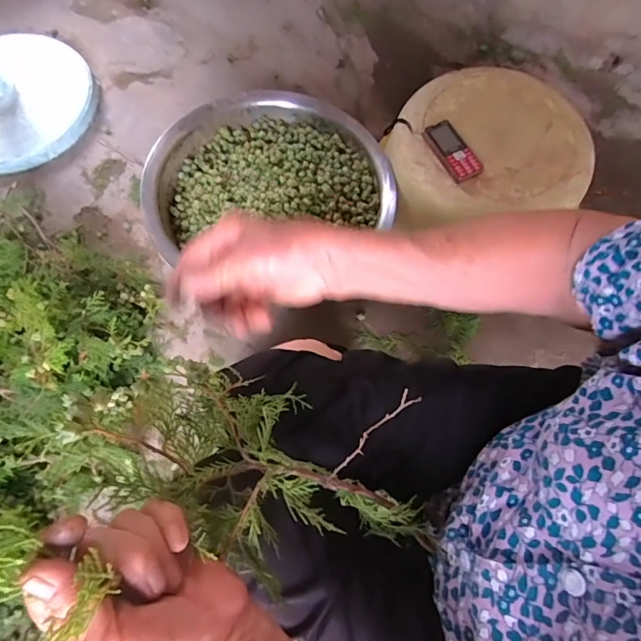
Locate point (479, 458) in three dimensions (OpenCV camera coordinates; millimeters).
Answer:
(130, 113, 364)

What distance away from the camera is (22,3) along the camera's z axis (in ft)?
4.07

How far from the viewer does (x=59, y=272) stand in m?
0.85

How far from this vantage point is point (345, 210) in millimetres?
833

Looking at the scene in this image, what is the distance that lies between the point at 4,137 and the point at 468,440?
3.677 ft

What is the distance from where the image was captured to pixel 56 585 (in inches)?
8.04

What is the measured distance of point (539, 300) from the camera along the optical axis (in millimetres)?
352

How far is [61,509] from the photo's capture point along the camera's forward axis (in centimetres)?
75.3

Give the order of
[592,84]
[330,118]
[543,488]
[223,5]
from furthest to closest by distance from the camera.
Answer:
[223,5]
[592,84]
[330,118]
[543,488]

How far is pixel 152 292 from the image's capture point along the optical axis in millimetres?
878

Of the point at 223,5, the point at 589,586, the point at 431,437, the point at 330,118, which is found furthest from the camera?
the point at 223,5

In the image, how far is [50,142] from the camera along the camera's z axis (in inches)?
40.00

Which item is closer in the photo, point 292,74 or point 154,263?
point 154,263

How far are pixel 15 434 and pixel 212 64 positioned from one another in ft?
3.15

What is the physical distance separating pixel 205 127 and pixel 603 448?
888 millimetres

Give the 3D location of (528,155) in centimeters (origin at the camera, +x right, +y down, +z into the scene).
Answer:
(36.1, -28.6, 77.0)

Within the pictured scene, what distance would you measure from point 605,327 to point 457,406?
12.8 centimetres

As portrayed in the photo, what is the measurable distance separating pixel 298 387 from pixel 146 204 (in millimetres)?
561

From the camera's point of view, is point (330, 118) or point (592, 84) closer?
point (330, 118)

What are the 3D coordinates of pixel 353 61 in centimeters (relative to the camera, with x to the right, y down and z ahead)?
(8.1, -64.5, 110.5)

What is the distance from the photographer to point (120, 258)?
0.93 metres

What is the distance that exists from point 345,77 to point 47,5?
34.05 inches

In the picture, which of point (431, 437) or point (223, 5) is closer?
point (431, 437)
